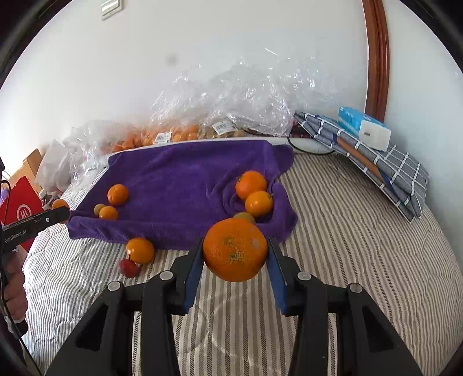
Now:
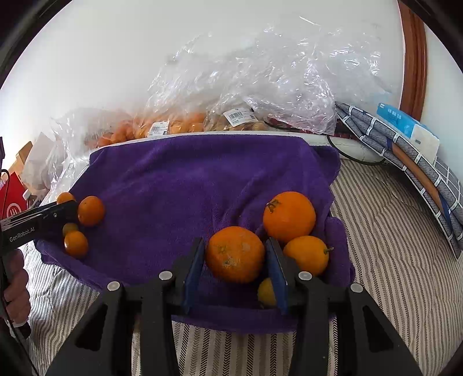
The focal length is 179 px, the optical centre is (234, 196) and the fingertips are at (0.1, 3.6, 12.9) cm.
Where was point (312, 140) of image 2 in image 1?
[274, 141]
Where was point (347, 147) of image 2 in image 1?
[304, 144]
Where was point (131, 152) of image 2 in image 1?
[144, 155]
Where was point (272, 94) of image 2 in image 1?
[247, 109]
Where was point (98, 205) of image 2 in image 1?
[124, 190]
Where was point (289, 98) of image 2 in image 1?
[260, 112]
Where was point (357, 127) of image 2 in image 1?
[311, 129]
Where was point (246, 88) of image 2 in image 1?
[228, 106]
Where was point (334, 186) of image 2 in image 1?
[290, 172]
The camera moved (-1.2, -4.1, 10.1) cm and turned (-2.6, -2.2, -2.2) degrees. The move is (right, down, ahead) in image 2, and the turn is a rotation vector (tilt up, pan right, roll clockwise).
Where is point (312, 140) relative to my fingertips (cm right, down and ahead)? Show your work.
Same point in image 1: (274, 141)
Lens distortion: too large to triangulate
Estimated depth ≈ 22.8 cm
Right of the camera ≈ 11.1 cm
Down from the camera ≈ -8.1 cm
Offset = (right, down, depth) − fingertips = (11.1, -8.1, 22.8) − (0.1, 3.6, 12.9) = (11.0, -11.7, 9.9) cm
Between the fingers? no
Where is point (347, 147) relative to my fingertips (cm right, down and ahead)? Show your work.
Same point in image 1: (304, 144)
Lens distortion: too large to triangulate
Estimated depth ≈ 21.9 cm
Right of the camera ≈ 16.7 cm
Down from the camera ≈ -7.3 cm
Offset = (right, down, depth) − fingertips = (16.7, -7.3, 21.9) − (0.1, 3.6, 12.9) = (16.6, -10.9, 9.0) cm
Between the fingers? no
